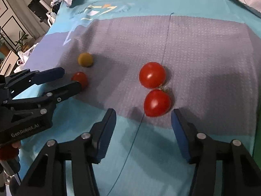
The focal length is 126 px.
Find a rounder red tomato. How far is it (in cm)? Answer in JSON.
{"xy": [153, 74], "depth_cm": 13.8}
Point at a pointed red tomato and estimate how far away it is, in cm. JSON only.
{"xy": [157, 103], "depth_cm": 12.3}
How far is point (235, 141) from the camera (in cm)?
6.4
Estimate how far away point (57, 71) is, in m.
0.164
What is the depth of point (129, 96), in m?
0.156
